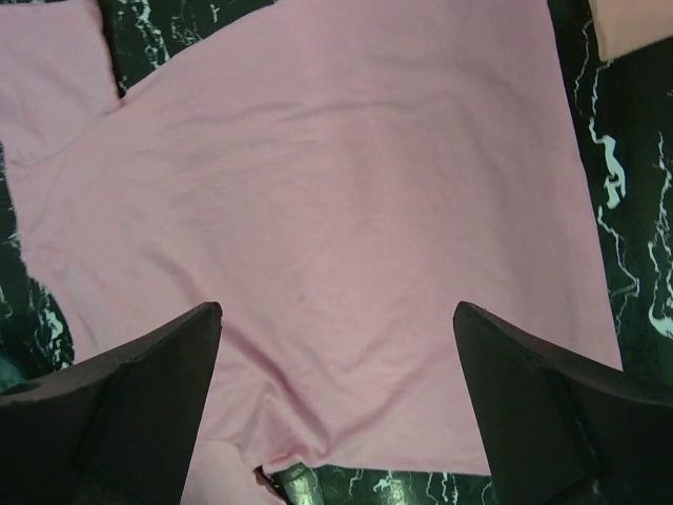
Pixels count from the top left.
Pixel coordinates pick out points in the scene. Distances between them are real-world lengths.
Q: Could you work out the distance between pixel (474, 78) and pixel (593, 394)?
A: Roughly 30.2 centimeters in a straight line.
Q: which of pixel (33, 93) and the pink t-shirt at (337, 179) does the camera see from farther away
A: Looks like pixel (33, 93).
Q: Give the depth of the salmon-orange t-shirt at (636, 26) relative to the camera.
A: 25.4 centimeters, roughly.
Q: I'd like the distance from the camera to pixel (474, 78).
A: The camera is 31.7 centimeters from pixel (474, 78).
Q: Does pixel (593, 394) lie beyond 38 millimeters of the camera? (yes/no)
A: yes
